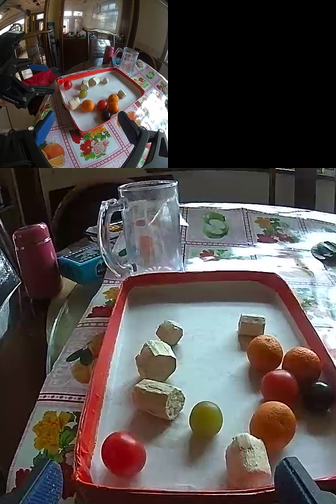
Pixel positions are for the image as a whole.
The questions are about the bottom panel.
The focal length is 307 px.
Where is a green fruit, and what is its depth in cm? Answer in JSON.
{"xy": [205, 419], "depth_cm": 21.9}
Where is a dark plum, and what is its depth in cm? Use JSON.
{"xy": [320, 395], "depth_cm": 23.0}
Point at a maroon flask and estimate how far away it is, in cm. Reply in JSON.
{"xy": [37, 260], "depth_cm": 46.2}
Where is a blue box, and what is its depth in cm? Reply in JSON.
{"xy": [84, 263], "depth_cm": 44.4}
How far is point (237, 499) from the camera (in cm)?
17.2
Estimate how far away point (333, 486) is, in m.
0.169
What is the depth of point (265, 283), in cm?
38.5
